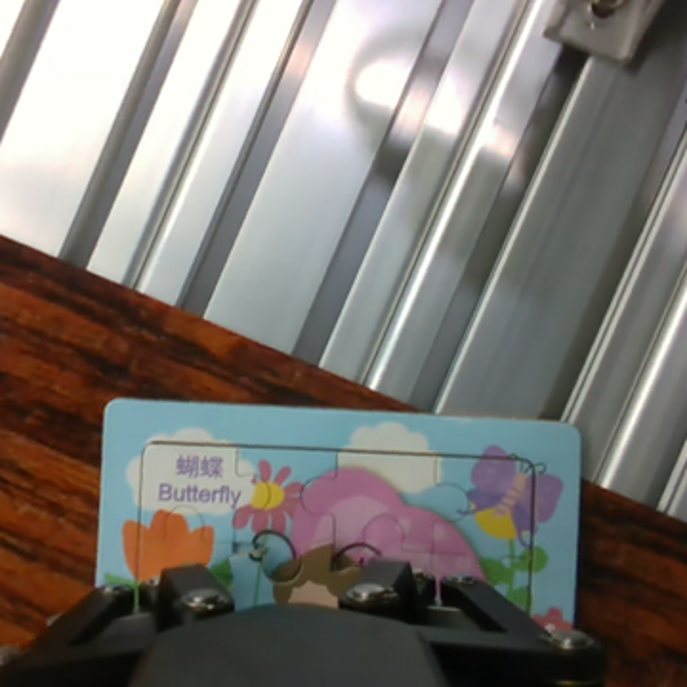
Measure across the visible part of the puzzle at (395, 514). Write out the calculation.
True size: about 14.8 cm
Endpoints: (101, 498), (577, 524)
Size in the image = sqrt((577 - 101)^2 + (524 - 498)^2) = 477 px
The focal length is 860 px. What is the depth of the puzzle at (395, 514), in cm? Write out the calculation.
Depth = focal length * true size / size in the image = 860 * 14.8 / 477 = 26.7 cm
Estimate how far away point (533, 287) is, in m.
0.274
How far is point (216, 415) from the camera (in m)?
0.268
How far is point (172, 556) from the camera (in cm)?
26.8
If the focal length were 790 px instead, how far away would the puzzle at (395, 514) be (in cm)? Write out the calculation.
Depth = focal length * true size / size in the image = 790 * 14.8 / 477 = 24.5 cm
